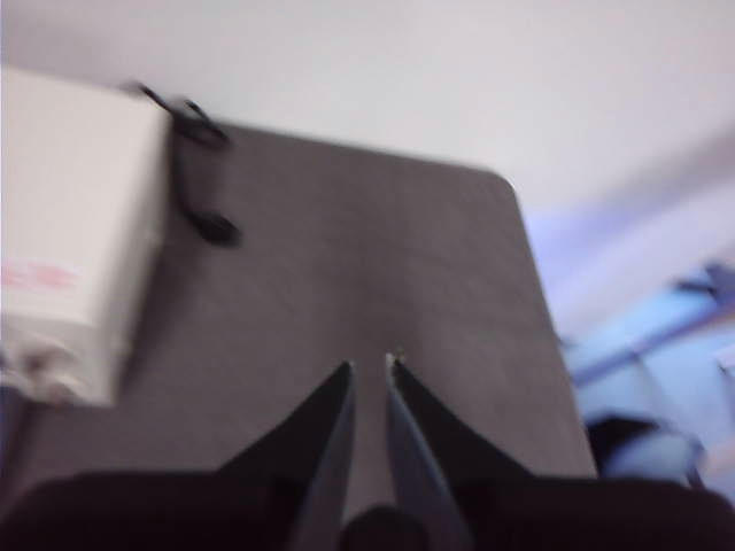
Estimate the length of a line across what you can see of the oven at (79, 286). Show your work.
Actual size ≈ 24.4 cm
Endpoints: (75, 401), (86, 87)
Apparent size = sqrt((86 - 75)^2 + (401 - 87)^2) = 314 px
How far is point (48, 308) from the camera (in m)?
0.305
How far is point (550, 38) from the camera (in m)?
0.640
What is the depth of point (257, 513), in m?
0.052
